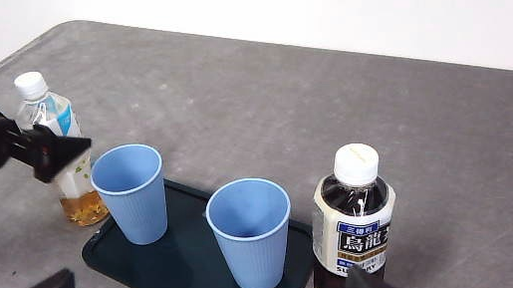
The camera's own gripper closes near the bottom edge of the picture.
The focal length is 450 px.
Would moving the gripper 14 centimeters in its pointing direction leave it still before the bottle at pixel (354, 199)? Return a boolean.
true
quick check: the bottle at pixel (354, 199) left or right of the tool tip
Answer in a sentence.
The bottle at pixel (354, 199) is positioned to the gripper's right.
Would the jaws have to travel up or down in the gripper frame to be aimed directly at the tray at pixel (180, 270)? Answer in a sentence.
In the gripper's frame, pointing straight at the tray at pixel (180, 270) requires the gripper to move down.
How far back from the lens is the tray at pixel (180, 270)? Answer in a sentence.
The tray sits 52.2 centimeters from the camera.
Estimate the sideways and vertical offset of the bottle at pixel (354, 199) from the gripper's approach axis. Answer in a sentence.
To center the bottle at pixel (354, 199) on the tool axis, the gripper moves 10.9 centimeters right and 6.9 centimeters down.
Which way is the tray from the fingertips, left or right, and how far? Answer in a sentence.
The left-right offset of the tray with respect to the end effector is 3.4 centimeters left.
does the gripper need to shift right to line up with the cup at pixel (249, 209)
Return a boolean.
true
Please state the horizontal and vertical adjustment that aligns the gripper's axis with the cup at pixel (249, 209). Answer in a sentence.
Aligning the claw with the cup at pixel (249, 209) in the gripper frame takes 4.3 centimeters right and 14.1 centimeters down.
